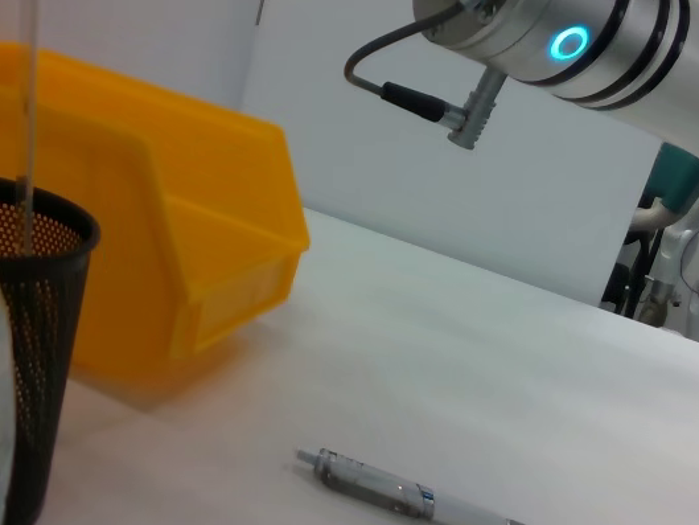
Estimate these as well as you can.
How much more remote from the camera is the surface at (591, 324) than the pen at (445, 511)?
1) 66.6 cm 2) 17.0 cm 3) 33.6 cm
3
How far does the surface at (386, 492) lie from the point of view of this shot?
1) 12.2 cm 2) 17.2 cm 3) 34.4 cm 4) 24.3 cm
3
If you measured straight from the pen at (445, 511) to the holder at (23, 331) with a ruler, what would you get?
1) 19.4 cm 2) 13.0 cm
1
Does the gap between the lens and the holder at (23, 331) exceed 50 cm?
1) Yes 2) No
2
need distance the surface at (209, 85) to the surface at (179, 385)
1) 42.1 cm 2) 69.7 cm
1
What depth would a depth sensor at the camera report for the surface at (209, 85)?
1) 74.9 cm 2) 141.5 cm
1
depth of the surface at (305, 138)
1) 80.1 cm 2) 11.0 cm 3) 21.3 cm 4) 41.3 cm
1
Quick one: depth of the surface at (189, 331)?
1) 35.9 cm 2) 12.4 cm 3) 7.3 cm 4) 21.1 cm
1
